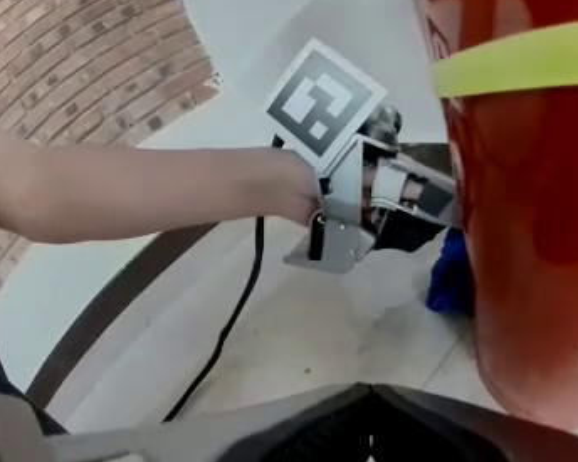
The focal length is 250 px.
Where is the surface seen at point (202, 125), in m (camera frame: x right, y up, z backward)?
(-0.276, 0.323, -0.797)

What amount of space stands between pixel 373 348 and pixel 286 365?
103 mm

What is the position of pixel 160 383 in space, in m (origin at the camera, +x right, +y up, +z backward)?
(-0.224, -0.236, -0.378)

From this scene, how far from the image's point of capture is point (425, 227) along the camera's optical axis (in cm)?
20.0

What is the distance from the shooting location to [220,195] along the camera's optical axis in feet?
0.72

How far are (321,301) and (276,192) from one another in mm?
163

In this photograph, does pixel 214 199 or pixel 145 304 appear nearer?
pixel 214 199

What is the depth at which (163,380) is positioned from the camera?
0.38m

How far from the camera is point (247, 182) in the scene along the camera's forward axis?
8.38 inches

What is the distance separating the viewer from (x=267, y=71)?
1.783ft

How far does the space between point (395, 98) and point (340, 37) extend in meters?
0.12

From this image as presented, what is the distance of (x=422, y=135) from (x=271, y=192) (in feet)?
0.74

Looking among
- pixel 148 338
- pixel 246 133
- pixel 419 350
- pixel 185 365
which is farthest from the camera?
pixel 246 133

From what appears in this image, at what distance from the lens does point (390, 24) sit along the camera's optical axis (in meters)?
0.24

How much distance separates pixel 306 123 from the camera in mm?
159

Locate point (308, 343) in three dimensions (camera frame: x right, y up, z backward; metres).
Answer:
(0.017, -0.125, -0.270)

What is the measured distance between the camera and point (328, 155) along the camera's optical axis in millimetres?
155

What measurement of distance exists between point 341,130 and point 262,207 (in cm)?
9.9

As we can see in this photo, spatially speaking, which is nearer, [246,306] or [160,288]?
[246,306]

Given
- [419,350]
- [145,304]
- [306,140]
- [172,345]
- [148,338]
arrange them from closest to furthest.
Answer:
[306,140] < [419,350] < [172,345] < [148,338] < [145,304]

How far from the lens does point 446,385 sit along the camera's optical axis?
150 millimetres

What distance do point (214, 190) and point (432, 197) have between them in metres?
0.17

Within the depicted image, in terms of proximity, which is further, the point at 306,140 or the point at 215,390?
the point at 215,390
